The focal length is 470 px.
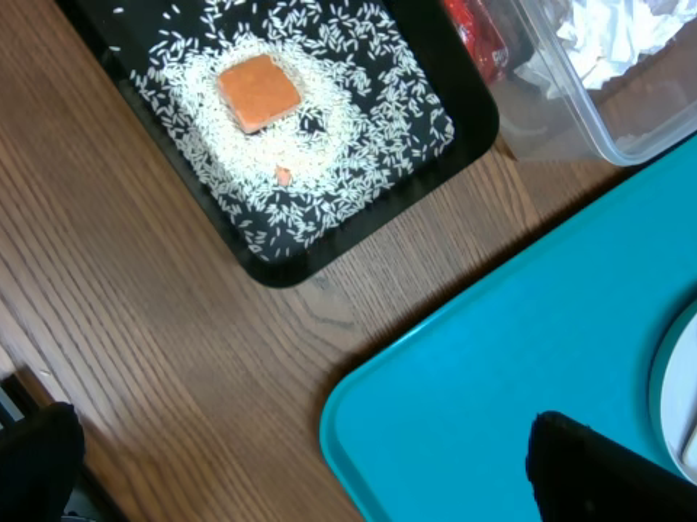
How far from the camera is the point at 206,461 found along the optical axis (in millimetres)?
319

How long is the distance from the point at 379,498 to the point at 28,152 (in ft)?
1.109

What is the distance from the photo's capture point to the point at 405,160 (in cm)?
33.0

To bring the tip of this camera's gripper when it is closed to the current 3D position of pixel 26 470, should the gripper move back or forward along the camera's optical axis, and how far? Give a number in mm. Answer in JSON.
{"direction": "back", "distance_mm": 22}

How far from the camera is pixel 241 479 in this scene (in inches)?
12.86

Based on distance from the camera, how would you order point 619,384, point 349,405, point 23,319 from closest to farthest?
point 23,319 → point 349,405 → point 619,384

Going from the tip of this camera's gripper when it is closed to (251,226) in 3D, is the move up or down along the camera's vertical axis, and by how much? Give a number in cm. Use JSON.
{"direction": "up", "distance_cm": 5.7}

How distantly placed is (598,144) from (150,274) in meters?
0.272

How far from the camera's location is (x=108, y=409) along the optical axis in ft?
0.977

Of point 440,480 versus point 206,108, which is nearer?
point 206,108

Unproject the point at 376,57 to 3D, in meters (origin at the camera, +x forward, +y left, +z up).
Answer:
(0.317, -0.018, 0.136)

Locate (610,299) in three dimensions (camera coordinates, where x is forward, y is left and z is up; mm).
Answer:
(388, -205, -30)

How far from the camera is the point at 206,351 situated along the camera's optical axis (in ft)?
1.021

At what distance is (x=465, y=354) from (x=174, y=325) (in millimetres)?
211

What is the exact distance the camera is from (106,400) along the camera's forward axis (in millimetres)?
297

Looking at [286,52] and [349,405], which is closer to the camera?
[286,52]

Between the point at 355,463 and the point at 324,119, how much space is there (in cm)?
24.6

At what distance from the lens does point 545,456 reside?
0.093 m

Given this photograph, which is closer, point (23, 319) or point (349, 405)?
point (23, 319)

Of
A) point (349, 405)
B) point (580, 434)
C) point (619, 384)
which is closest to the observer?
point (580, 434)

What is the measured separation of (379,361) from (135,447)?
0.580ft

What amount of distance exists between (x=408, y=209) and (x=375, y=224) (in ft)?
0.096

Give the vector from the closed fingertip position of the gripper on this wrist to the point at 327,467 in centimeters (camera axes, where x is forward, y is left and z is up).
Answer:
(24.8, 0.6, -11.7)

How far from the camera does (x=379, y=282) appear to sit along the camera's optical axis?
338 mm

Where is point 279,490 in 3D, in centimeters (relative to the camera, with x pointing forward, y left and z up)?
(33.5, 5.0, -16.6)

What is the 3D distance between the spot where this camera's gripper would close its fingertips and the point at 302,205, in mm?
233

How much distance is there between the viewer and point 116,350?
11.64 inches
